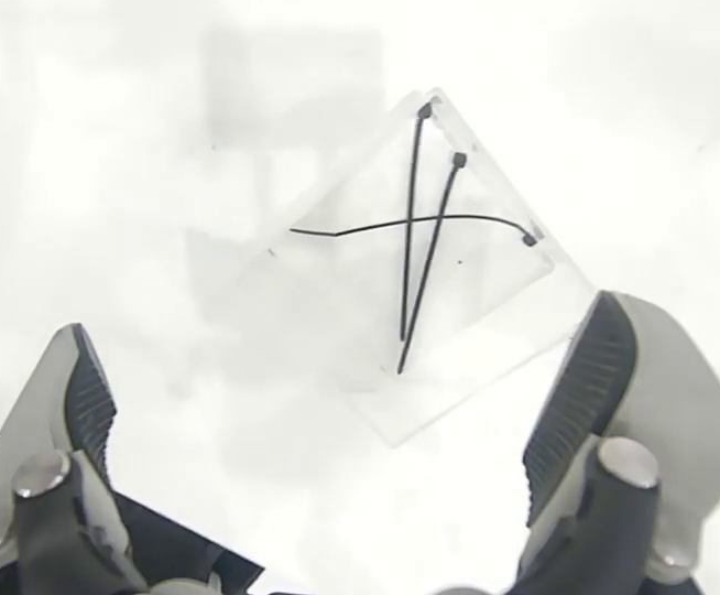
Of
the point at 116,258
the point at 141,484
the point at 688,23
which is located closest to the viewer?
the point at 688,23

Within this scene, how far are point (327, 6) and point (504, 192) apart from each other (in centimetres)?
9.3

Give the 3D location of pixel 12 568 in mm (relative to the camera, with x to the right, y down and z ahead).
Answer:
(-54, 41, 72)

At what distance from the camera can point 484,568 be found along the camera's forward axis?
0.266m

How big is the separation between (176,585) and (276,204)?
152 millimetres

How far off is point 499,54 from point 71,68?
160mm

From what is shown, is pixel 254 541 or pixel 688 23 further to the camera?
pixel 254 541

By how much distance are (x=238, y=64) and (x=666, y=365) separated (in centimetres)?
16.5

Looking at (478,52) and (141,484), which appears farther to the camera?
(141,484)

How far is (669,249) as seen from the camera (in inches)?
7.80

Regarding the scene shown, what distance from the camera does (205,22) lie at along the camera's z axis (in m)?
0.172

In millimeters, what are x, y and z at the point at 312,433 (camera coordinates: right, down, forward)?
(-25, 66, 238)

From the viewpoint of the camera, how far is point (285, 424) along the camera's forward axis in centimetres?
23.7

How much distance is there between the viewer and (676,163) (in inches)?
7.33

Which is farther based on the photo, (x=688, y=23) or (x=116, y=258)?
(x=116, y=258)

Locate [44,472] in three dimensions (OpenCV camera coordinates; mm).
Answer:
(-52, 28, 76)

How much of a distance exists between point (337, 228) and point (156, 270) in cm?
8.2

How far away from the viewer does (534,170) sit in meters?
0.188

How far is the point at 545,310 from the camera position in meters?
0.210

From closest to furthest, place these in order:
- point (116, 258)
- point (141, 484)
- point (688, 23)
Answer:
1. point (688, 23)
2. point (116, 258)
3. point (141, 484)

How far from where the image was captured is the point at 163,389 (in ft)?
0.763

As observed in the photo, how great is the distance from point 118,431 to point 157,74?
17.3 cm

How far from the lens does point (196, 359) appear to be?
0.225m
